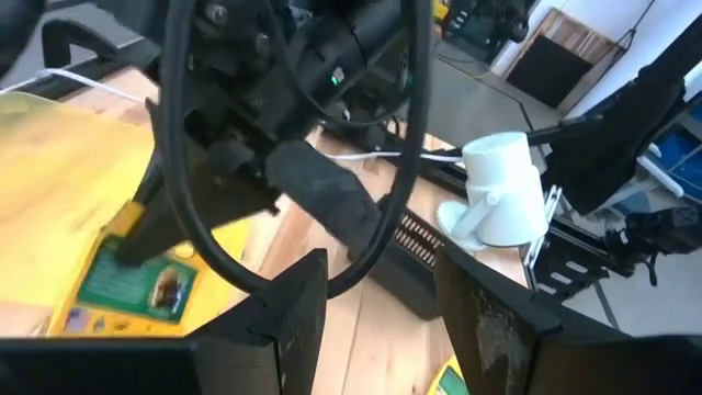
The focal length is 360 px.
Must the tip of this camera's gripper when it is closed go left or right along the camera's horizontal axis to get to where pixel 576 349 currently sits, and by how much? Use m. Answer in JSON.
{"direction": "right", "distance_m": 0.022}

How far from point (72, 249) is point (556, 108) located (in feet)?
19.10

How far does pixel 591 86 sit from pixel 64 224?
5693 mm

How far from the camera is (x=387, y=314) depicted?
425 mm

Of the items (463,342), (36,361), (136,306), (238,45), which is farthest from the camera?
(136,306)

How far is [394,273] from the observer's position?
16.69 inches

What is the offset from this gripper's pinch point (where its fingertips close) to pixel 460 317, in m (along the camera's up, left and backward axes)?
(-0.010, -0.016, 0.022)

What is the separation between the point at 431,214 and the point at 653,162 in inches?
71.88

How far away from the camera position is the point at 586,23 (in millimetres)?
4306

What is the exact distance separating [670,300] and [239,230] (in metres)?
3.35

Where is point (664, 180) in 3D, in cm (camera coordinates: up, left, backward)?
(10.1, -150.3, -169.9)

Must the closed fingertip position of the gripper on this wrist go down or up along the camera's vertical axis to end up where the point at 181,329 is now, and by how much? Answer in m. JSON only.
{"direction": "down", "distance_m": 0.053}

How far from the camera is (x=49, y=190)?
1.174 ft

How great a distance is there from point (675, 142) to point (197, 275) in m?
5.33

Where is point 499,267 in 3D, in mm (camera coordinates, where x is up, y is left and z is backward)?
(-108, -240, -582)

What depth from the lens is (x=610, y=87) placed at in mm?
4289

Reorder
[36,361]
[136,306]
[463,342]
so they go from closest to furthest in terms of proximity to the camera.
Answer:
[36,361]
[463,342]
[136,306]

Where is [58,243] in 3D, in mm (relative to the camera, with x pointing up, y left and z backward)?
(-39, 275, -327)

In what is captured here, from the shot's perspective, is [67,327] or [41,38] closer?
[67,327]

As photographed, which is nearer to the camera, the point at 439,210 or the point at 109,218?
the point at 109,218

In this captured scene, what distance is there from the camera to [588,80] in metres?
4.65

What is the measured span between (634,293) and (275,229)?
2936 millimetres

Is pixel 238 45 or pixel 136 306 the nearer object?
pixel 238 45

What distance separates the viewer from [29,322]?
0.28 meters

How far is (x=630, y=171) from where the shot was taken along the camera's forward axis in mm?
1737

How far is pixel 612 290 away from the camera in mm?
2363

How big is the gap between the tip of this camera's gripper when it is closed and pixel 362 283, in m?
0.34
